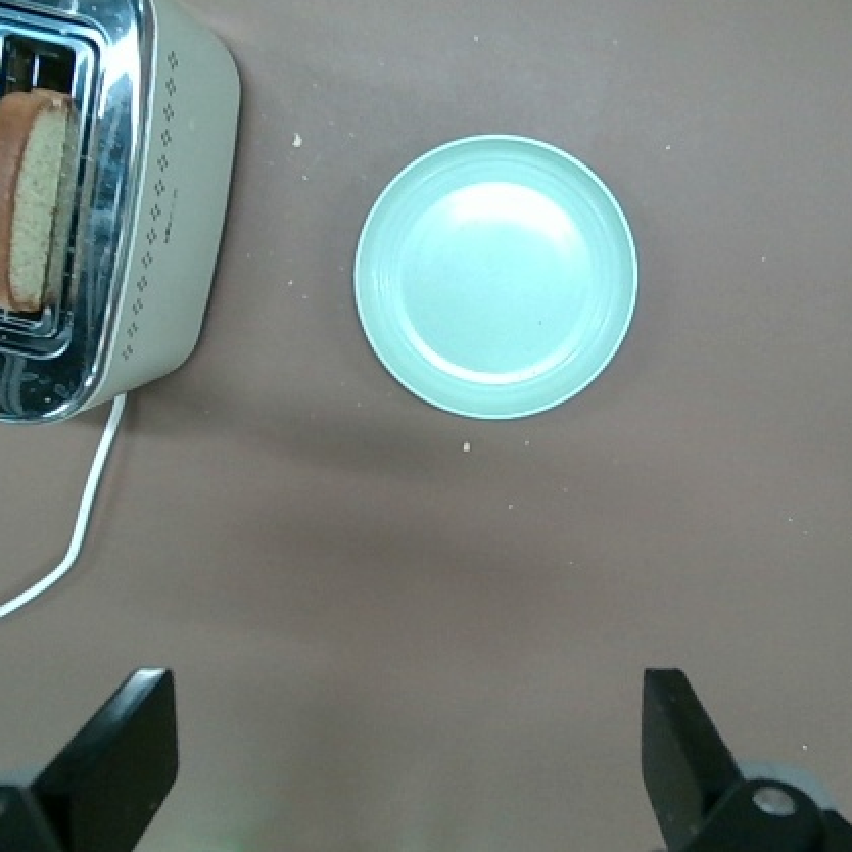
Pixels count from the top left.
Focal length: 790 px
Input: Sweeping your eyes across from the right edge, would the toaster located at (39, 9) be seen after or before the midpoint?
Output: After.
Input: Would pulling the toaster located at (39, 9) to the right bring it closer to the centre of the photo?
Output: Yes.
